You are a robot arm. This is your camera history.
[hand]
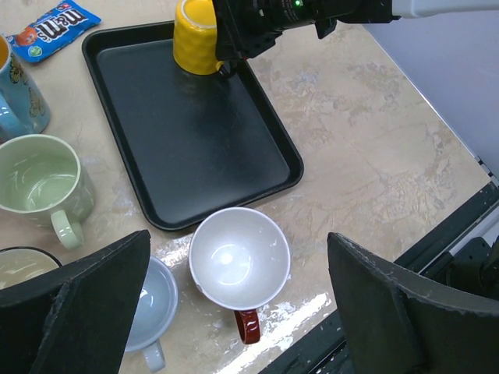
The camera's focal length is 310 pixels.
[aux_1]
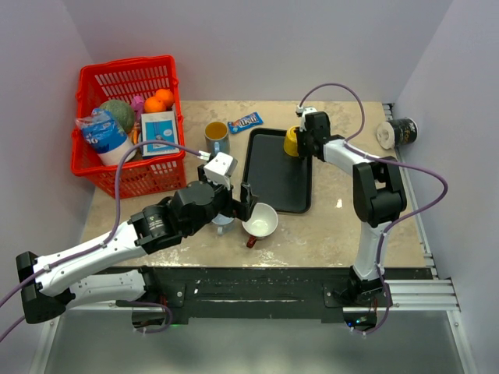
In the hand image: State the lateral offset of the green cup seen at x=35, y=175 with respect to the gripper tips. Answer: 25.2 cm to the left
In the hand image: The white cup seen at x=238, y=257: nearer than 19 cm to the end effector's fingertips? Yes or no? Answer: No
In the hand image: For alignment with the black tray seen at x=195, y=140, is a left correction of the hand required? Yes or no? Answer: Yes
